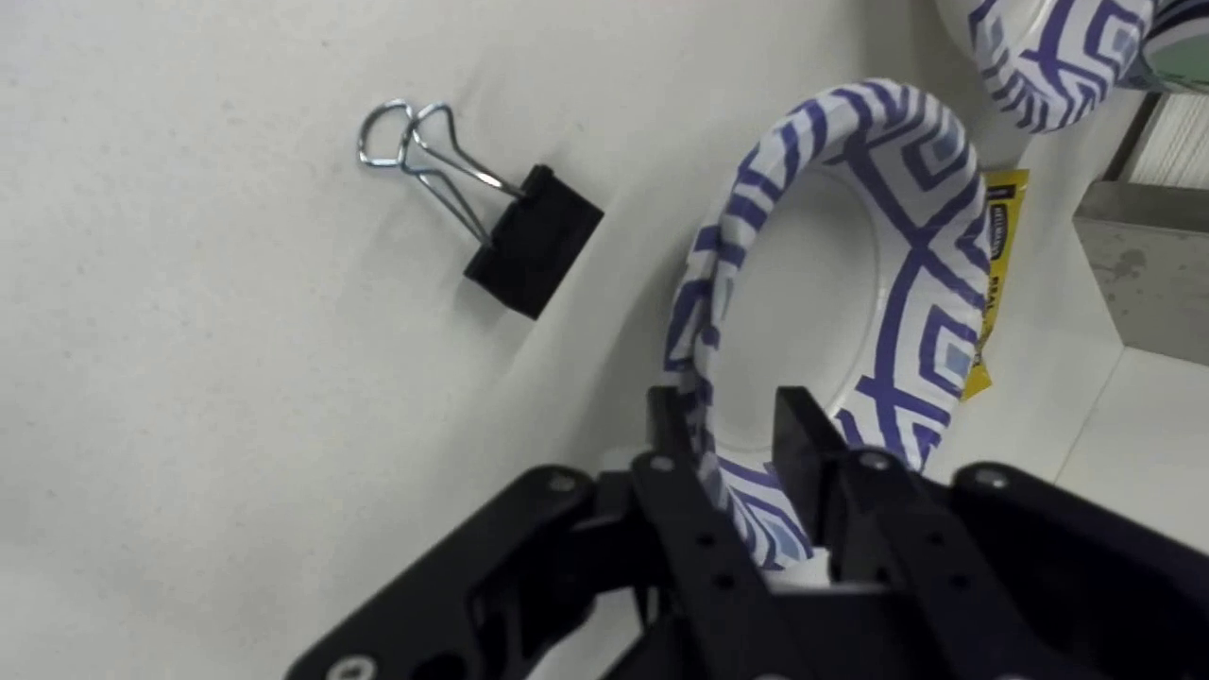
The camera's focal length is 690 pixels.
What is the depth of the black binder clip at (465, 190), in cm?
15.7
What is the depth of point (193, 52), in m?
0.128
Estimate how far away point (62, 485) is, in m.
0.135
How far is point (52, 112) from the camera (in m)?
0.119
